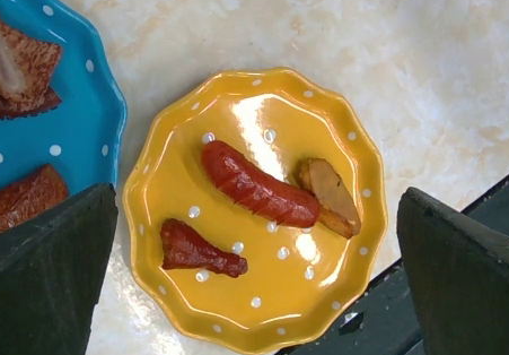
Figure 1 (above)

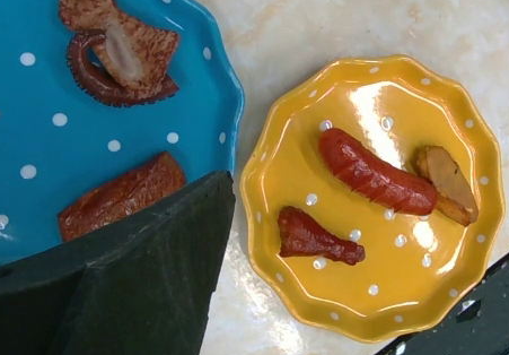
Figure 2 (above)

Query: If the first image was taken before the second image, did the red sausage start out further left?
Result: yes
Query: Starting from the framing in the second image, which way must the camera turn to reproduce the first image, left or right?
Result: right
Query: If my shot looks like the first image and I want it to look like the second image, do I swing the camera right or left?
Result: left
